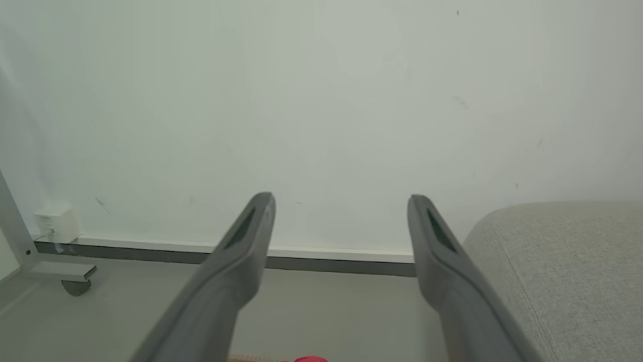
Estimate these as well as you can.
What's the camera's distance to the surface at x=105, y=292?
0.868 m.

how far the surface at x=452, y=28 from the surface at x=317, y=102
0.288 m.

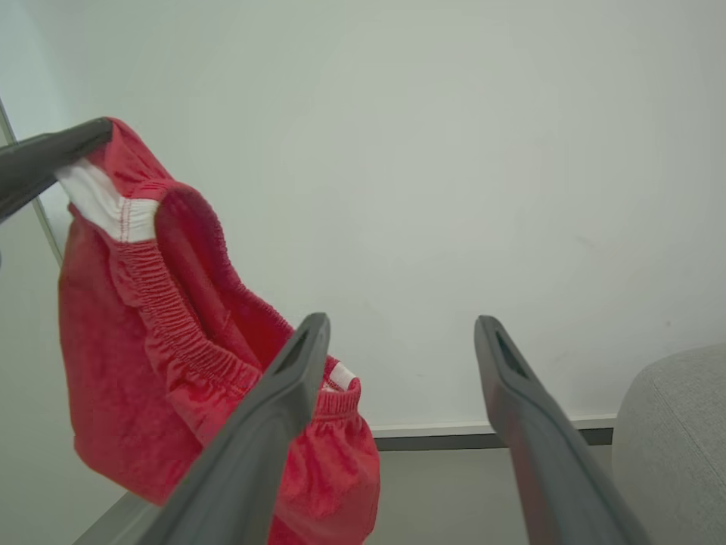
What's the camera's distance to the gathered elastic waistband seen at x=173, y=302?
0.178 m.

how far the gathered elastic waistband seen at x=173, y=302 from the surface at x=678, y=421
0.437 m.

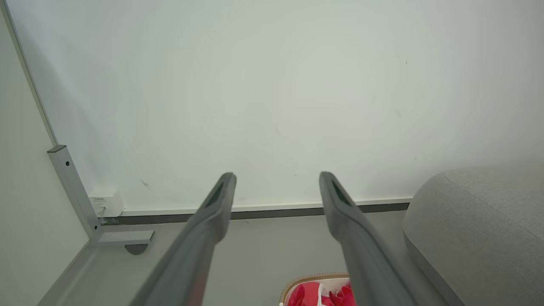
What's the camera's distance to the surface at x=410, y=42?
0.614 m.

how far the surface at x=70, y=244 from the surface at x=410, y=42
1.150 m.

